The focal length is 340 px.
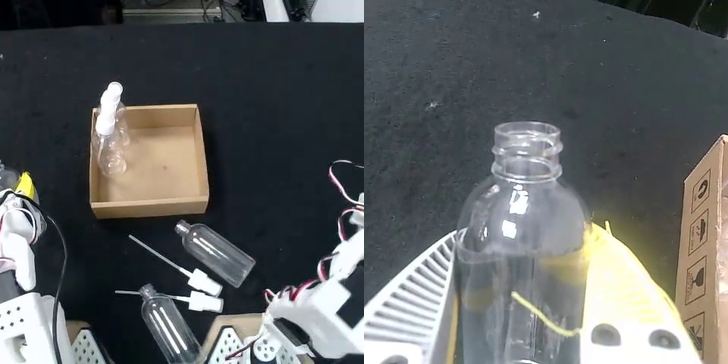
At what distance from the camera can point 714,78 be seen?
357 mm

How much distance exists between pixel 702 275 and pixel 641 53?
247mm

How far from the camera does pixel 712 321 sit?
0.173 meters

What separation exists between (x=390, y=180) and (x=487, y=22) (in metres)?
0.207

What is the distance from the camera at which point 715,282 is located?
7.17 inches

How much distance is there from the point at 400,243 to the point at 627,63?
0.271 meters

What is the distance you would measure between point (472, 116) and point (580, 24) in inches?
7.04

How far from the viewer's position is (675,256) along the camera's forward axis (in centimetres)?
24.0

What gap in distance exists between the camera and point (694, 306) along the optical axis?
0.194 meters

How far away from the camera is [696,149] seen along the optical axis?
0.987 ft

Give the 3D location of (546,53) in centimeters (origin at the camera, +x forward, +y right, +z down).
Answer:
(33.9, 0.0, -12.6)

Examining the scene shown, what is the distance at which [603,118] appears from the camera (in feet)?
0.995

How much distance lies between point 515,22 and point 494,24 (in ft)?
0.075

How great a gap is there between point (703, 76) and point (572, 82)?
0.136 metres

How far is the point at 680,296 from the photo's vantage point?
0.710 feet

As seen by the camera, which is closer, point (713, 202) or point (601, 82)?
point (713, 202)

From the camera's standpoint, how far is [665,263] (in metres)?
0.236

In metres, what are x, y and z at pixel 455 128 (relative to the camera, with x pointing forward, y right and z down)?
(0.273, -0.073, -0.044)

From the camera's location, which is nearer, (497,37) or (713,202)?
(713,202)

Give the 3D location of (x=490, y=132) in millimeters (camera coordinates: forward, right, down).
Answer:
(276, -45, -40)
